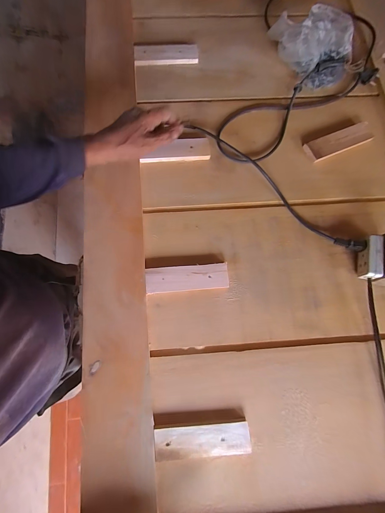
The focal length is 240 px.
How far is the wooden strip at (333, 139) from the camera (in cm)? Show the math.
Edges: (306, 153), (369, 129)
Physical size ≈ 15.0 cm
Size in the image = √((369 − 306)² + (153 − 129)²) = 67 px
Distance from the camera = focal length × physical size ÷ size in the image = 240 × 15.0 ÷ 67 = 53.7 cm
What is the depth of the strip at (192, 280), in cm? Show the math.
Edges: (145, 282), (228, 275)
Physical size ≈ 15.5 cm
Size in the image = √((228 − 145)² + (282 − 275)²) = 83 px
Distance from the camera = focal length × physical size ÷ size in the image = 240 × 15.5 ÷ 83 = 44.8 cm
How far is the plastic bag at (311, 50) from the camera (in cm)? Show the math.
Edges: (267, 33), (354, 33)
Physical size ≈ 19.6 cm
Size in the image = 354 − 267 = 87 px
Distance from the camera = focal length × physical size ÷ size in the image = 240 × 19.6 ÷ 87 = 54.1 cm
